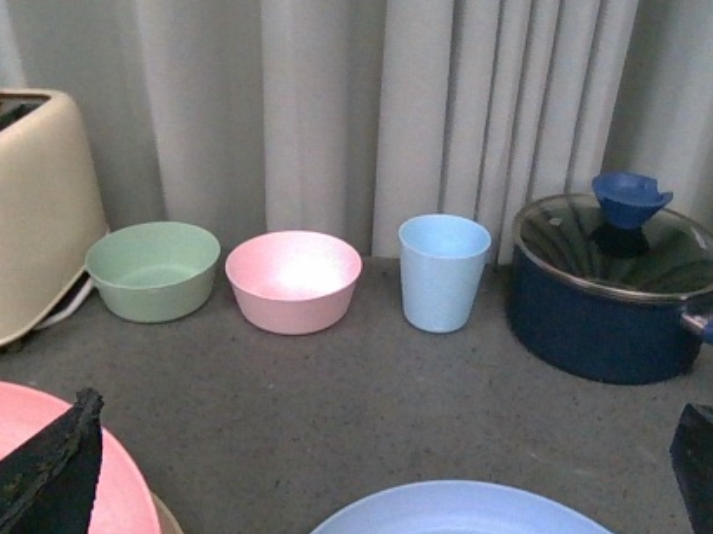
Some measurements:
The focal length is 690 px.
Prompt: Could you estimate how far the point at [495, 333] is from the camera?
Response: 0.585 metres

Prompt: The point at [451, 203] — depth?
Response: 0.655 metres

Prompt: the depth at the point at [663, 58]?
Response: 0.595 metres

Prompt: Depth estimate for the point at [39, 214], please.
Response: 0.546 metres

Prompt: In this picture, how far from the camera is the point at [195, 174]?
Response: 0.660 metres

